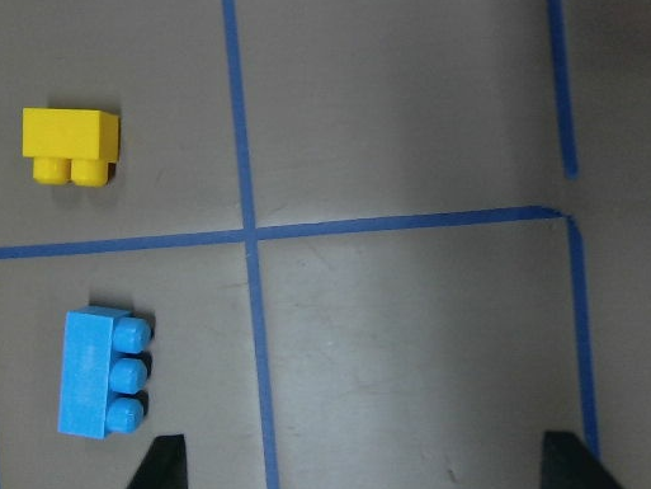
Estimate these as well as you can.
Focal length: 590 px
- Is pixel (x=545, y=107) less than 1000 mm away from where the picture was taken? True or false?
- True
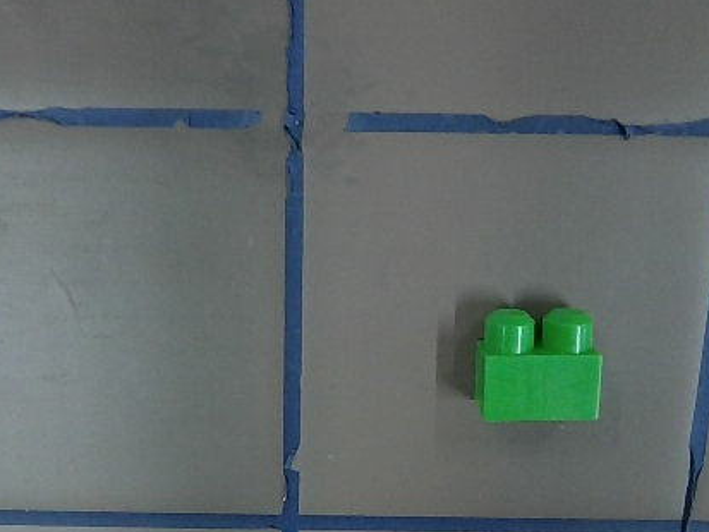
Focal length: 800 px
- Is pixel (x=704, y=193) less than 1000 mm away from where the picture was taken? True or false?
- True
